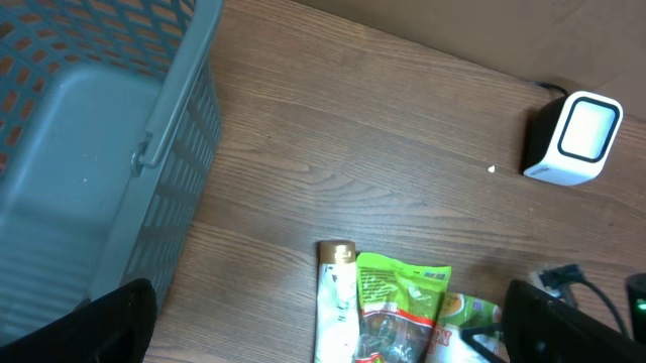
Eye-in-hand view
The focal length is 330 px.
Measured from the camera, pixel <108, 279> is 0.186m away.
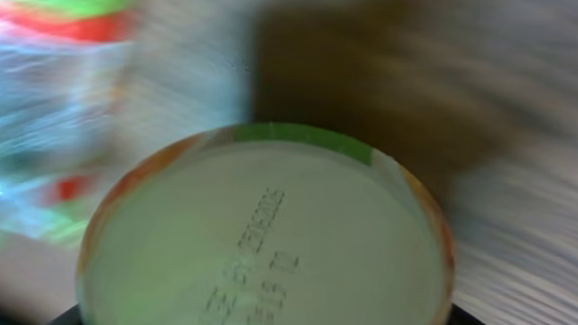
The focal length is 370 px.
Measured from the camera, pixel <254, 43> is 0.097m away.
